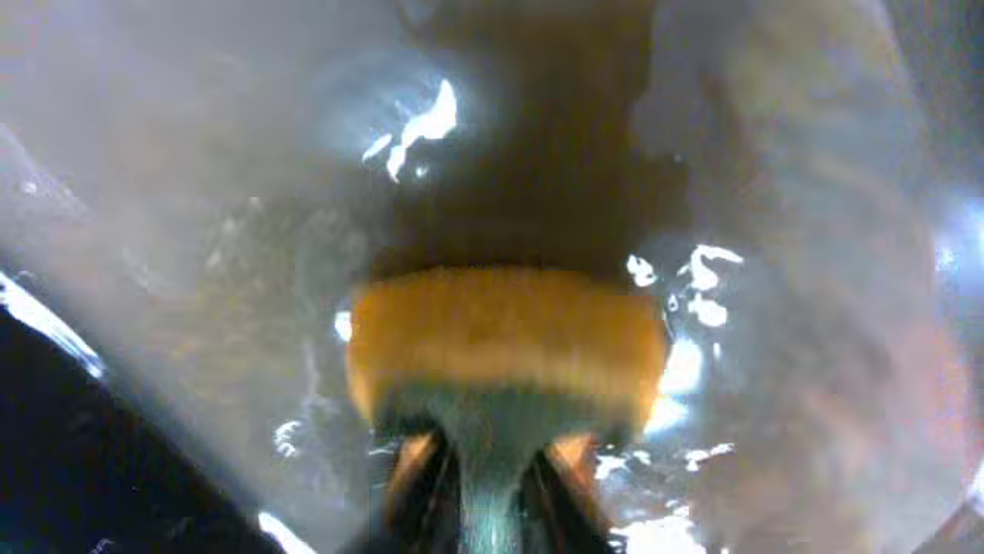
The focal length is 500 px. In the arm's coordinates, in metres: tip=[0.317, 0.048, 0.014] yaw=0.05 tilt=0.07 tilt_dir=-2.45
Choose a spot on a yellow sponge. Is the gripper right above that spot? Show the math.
Yellow sponge: pixel (508, 347)
Where the gripper would land: (486, 458)
Error right in the image ≈ 0.003 m
Error up in the image ≈ 0.025 m
Image right, in the arm's axes = (cos(yaw), sin(yaw)) = (cos(0.05), sin(0.05)) = (0.999, 0.050)
Image up, in the arm's axes = (-sin(yaw), cos(yaw)) = (-0.050, 0.999)
Move = error right × image right + error up × image up = 0.003 × (0.999, 0.050) + 0.025 × (-0.050, 0.999) = (0.002, 0.025) m
Goal = tip + move = (0.317, 0.048) + (0.002, 0.025) = (0.319, 0.073) m
Length of the move = √(0.002² + 0.025²) = 0.025 m
Lined up (within 0.02 m)? 0.025 ≥ 0.02, so no
